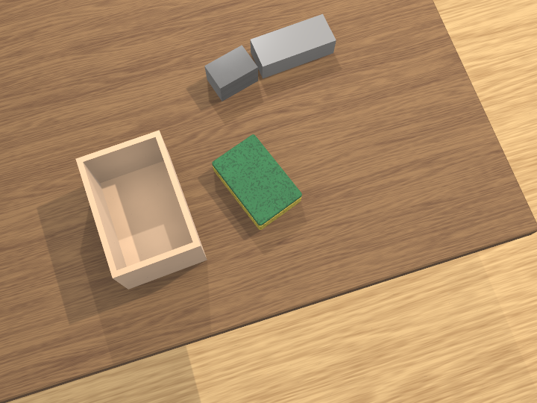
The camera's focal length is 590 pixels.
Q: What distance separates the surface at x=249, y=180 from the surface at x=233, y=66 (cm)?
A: 15.0 cm
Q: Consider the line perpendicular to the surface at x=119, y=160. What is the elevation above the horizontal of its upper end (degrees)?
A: 0°
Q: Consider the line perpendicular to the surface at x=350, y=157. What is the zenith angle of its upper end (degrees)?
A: 0°
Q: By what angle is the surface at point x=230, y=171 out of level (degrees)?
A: 0°
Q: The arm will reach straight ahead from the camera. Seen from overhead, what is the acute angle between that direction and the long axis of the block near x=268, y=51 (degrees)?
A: 66°
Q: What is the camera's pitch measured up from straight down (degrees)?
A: 17°
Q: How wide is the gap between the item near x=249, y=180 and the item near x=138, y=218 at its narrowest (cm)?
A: 4.5 cm
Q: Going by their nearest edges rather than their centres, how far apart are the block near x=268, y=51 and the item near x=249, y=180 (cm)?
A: 9.2 cm
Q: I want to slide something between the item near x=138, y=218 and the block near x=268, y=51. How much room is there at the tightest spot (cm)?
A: 16.0 cm
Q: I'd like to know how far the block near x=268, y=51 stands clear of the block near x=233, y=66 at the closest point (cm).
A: 0.7 cm
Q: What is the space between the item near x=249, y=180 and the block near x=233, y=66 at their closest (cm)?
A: 7.0 cm
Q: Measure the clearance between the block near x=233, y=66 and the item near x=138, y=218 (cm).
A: 9.9 cm
